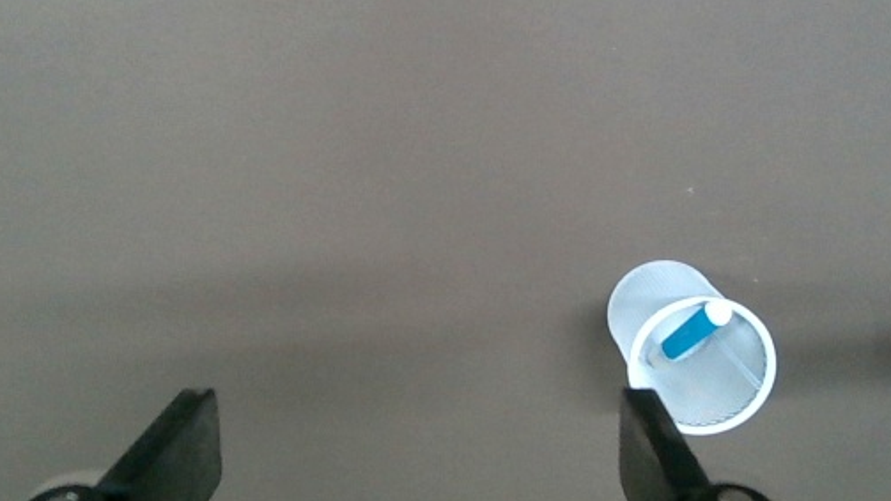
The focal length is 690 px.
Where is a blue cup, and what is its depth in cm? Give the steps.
Location: (728, 390)
Edge pixels: (617, 283), (757, 408)
Apparent span = √((757 - 617)² + (408 - 283)²) = 188 px
Physical span ≈ 12.5 cm
Distance = focal length × physical span / apparent span = 690 × 12.5 / 188 = 45.9 cm
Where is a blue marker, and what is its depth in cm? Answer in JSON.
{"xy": [693, 330], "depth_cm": 43.3}
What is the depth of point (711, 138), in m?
0.491
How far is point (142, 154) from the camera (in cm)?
50.8
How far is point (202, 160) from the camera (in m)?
0.506
